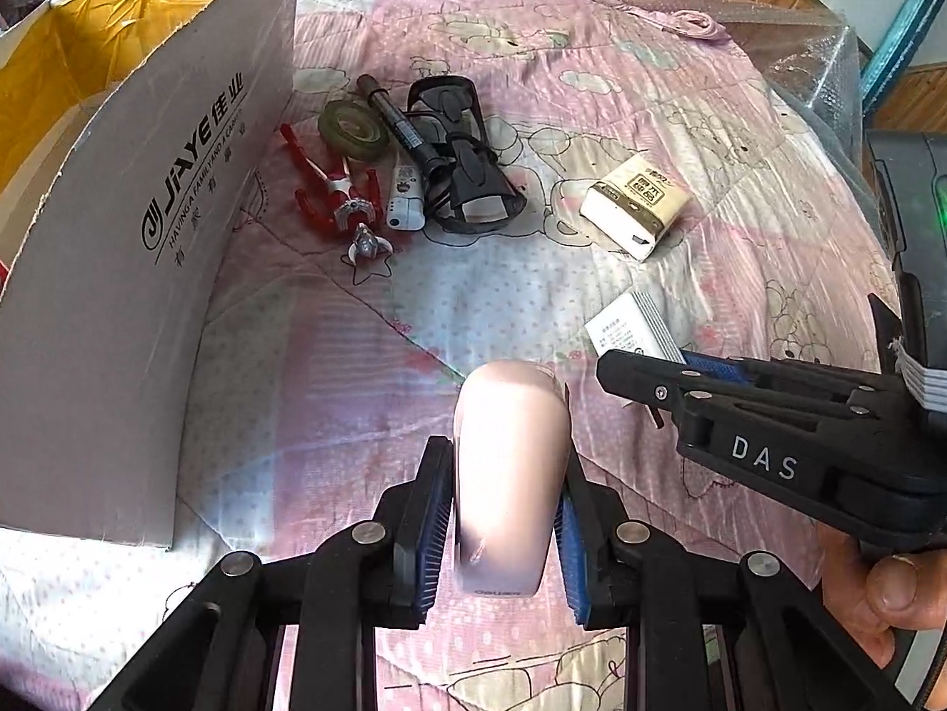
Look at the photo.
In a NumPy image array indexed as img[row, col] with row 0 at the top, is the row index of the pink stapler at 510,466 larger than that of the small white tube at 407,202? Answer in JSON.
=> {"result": "yes"}
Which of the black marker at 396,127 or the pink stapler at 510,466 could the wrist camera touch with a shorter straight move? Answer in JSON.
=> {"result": "the pink stapler"}
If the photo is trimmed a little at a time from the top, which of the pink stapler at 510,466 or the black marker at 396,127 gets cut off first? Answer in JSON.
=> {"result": "the black marker"}
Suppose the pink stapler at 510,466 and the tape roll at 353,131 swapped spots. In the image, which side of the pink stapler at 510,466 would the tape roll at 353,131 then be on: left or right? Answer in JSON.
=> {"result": "right"}
